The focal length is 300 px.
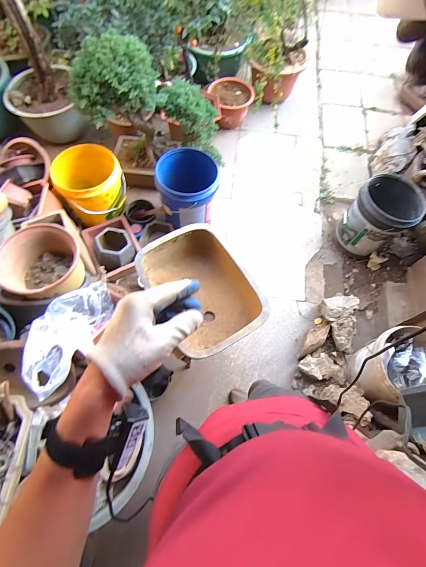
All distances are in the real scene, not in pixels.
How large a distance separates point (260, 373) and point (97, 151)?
132.9cm

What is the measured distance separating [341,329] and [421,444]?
520 mm

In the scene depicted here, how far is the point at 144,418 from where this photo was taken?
13.59 inches

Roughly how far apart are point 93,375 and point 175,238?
87.2cm

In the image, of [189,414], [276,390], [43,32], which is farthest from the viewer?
[43,32]

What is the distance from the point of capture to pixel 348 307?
4.568ft

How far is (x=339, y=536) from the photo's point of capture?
0.202 m

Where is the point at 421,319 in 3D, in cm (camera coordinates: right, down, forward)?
(92.4, 16.1, 130.9)

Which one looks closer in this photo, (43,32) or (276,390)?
(276,390)

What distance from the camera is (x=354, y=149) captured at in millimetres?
2014

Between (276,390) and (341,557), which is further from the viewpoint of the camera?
(276,390)

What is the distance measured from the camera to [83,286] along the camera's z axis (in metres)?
1.096

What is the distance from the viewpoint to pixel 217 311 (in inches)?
45.82

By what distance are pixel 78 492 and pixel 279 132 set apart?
216.2 cm

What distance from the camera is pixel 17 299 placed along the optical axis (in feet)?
3.237

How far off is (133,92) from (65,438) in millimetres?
1219

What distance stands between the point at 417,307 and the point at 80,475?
1.729m

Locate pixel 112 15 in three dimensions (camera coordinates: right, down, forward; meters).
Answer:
(-0.415, -1.112, 1.224)

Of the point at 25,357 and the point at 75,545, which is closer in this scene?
the point at 75,545

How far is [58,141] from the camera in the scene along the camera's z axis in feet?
5.805

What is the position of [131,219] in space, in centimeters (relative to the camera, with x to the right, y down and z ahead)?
(-43.3, -33.9, 156.5)

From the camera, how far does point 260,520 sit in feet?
0.776

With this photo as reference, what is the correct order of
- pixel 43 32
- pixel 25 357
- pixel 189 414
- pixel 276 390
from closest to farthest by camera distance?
pixel 276 390, pixel 25 357, pixel 189 414, pixel 43 32
